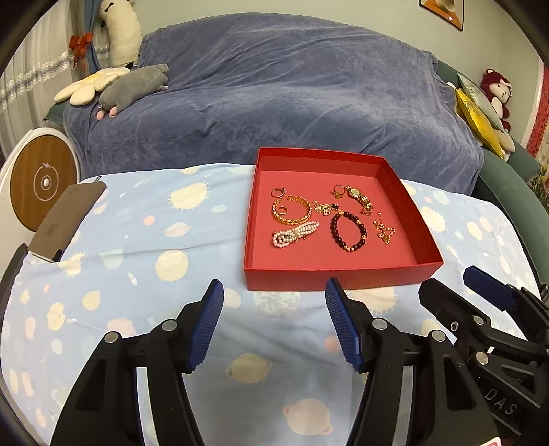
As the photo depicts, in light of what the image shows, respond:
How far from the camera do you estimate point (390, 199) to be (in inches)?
13.24

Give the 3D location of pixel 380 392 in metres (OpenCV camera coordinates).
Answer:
(0.030, 0.047, 0.042)

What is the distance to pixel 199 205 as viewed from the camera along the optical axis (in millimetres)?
314

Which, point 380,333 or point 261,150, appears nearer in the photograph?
point 380,333

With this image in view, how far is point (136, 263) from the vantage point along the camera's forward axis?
238mm

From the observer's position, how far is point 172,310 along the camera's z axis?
0.205 m

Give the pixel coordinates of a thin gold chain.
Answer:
(384, 231)

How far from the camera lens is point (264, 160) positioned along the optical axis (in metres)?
0.365

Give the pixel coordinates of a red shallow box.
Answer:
[339,276]

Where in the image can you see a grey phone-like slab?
(67, 219)

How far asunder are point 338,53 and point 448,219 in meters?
1.061

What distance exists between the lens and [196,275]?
0.785 ft

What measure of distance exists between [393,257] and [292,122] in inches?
24.30

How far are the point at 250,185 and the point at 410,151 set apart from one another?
0.757 meters

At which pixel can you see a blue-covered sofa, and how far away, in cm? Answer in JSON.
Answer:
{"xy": [274, 96], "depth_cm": 71.9}

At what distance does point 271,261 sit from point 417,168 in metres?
0.852

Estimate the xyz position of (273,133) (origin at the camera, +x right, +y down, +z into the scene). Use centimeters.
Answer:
(-0.9, -35.3, 72.2)

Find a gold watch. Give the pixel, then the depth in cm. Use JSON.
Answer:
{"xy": [359, 197], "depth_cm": 33.4}

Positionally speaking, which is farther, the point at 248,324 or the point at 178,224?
the point at 178,224

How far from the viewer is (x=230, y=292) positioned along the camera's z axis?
22.9 cm

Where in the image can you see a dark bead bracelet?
[348,231]

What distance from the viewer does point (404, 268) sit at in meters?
0.200

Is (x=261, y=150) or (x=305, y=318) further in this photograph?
(x=261, y=150)
